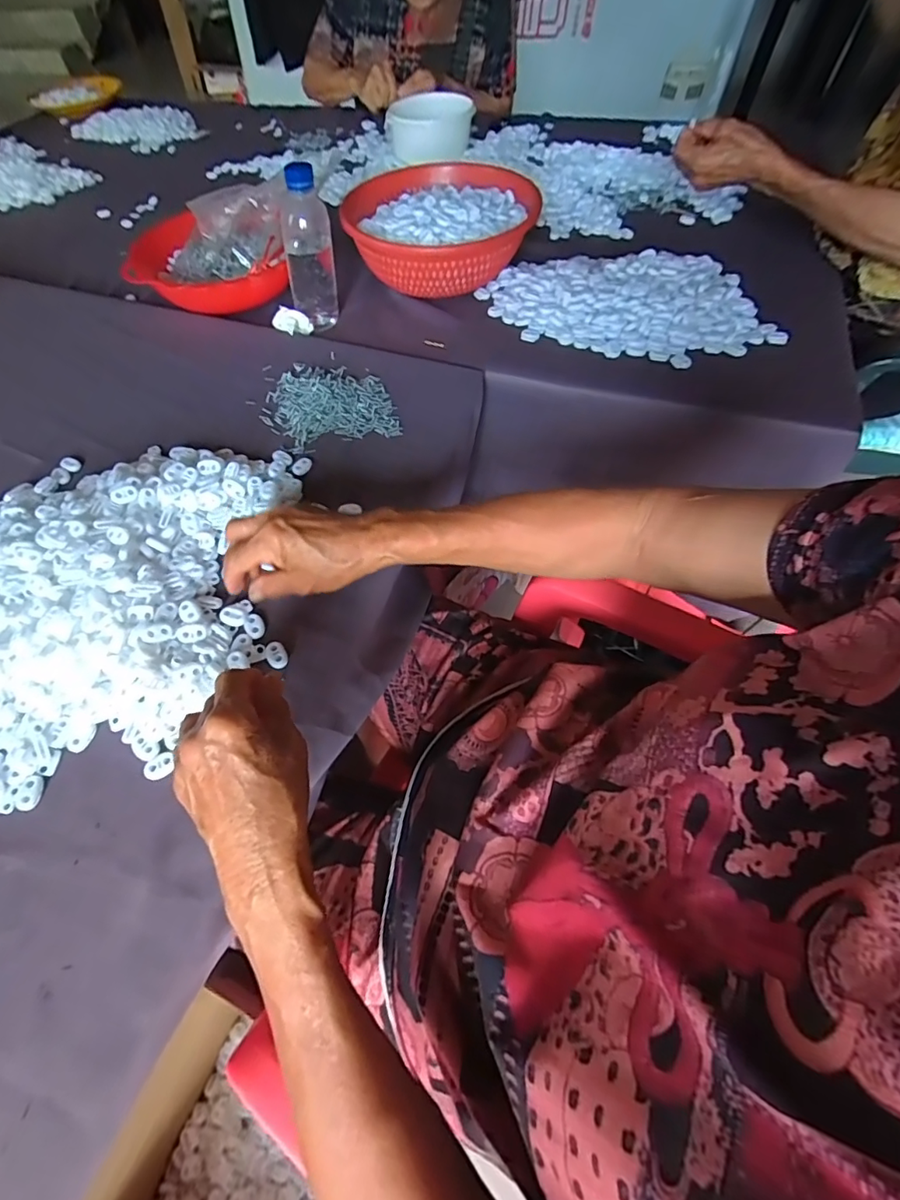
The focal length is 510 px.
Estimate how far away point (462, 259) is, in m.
0.671
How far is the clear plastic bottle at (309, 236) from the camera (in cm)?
63.8
